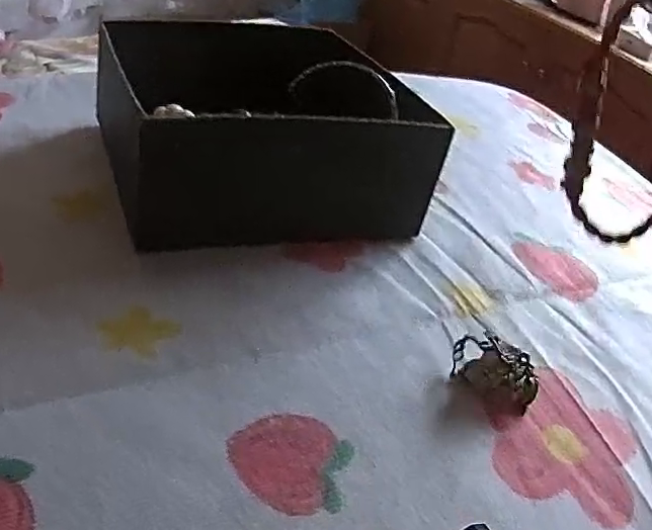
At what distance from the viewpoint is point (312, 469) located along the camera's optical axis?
0.535 feet

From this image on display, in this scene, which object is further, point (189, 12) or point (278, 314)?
point (189, 12)

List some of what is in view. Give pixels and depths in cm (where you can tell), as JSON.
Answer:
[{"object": "red beaded bracelet", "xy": [609, 149]}, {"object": "open black box", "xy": [270, 149], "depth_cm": 21.6}]

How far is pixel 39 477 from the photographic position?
139 mm

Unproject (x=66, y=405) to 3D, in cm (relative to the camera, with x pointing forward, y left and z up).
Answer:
(16.0, 7.2, -3.8)

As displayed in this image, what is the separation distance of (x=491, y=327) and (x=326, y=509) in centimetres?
11.2

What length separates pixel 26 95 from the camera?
1.066 ft

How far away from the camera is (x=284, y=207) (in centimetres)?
23.5

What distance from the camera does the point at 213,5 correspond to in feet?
6.721

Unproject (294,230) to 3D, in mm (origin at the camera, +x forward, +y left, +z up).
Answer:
(244, 12, 14)

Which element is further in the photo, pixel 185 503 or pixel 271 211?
pixel 271 211

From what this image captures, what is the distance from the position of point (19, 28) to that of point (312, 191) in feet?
6.359

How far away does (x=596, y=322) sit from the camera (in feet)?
0.856

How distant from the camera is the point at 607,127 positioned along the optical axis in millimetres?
1332

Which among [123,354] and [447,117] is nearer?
[123,354]

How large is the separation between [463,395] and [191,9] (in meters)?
2.104

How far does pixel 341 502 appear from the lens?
0.156 meters

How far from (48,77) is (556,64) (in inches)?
53.61
